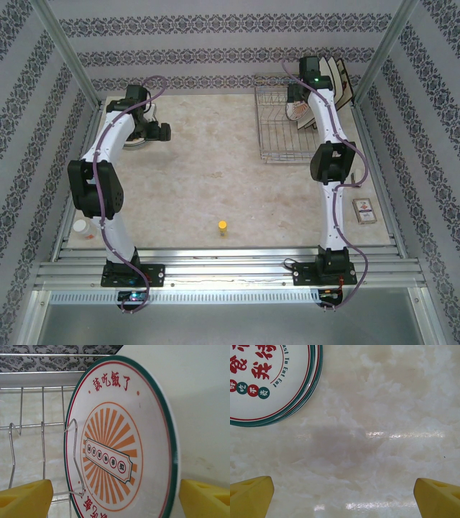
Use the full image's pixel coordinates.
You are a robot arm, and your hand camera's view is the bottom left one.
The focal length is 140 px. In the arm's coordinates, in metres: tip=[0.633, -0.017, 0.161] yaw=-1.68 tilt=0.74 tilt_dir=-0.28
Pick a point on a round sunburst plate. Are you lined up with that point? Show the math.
Round sunburst plate: pixel (118, 449)
Spot straight below the gripper: (107, 482)
Error right in the picture: about 0.008 m
Error up in the picture: about 0.030 m
Picture right, in the arm's axes = (cos(yaw), sin(yaw)) = (cos(-1.68), sin(-1.68)) = (-0.109, -0.994)
Picture up, in the arm's axes = (-sin(yaw), cos(yaw)) = (0.994, -0.109)
Move = error right * picture right + error up * picture up = 0.008 * (-0.109, -0.994) + 0.030 * (0.994, -0.109) = (0.029, -0.011) m
Goal = tip + move = (0.633, -0.017) + (0.029, -0.011) = (0.662, -0.028) m
Distance to move = sqrt(0.029^2 + (-0.011)^2) = 0.031 m
Lined up (within 0.02 m)? 0.031 >= 0.02, so no
